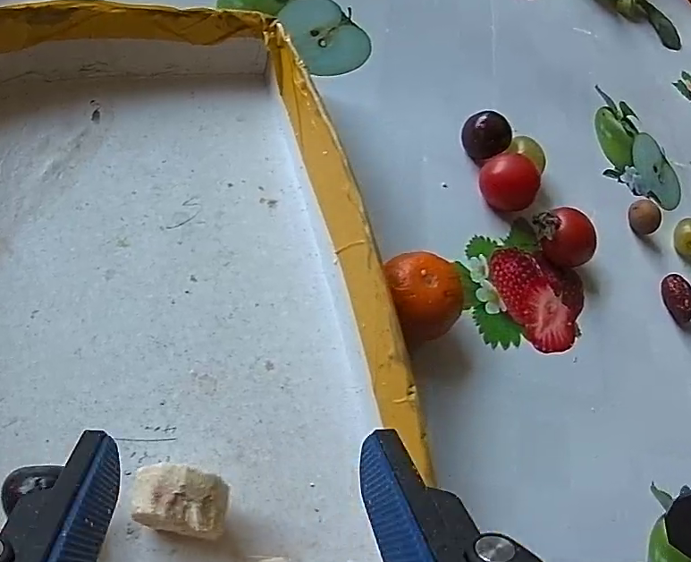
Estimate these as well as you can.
From where the camera stands, is the tangerine at (423, 290) or the reddish date at (677, 296) closer? Answer in a sentence. Answer: The tangerine is closer to the camera.
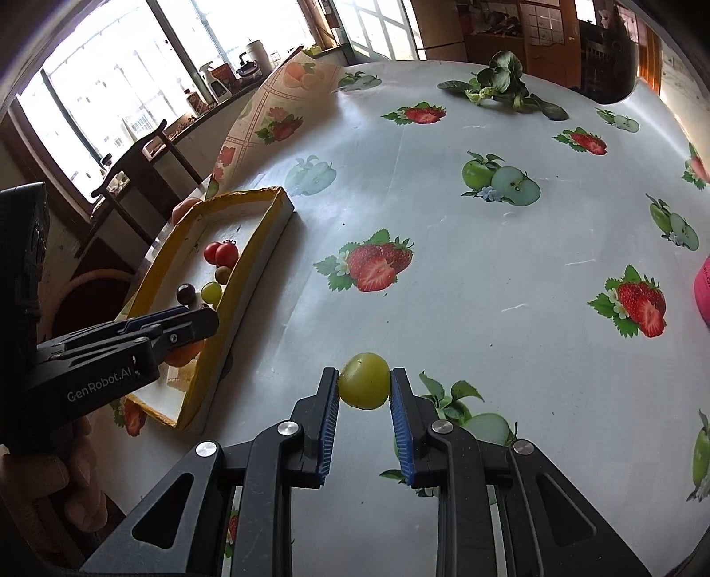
From where the camera stands, is the tray at (249, 266) or the yellow-green grape at (364, 380) closer? Answer in a sentence. Answer: The yellow-green grape is closer to the camera.
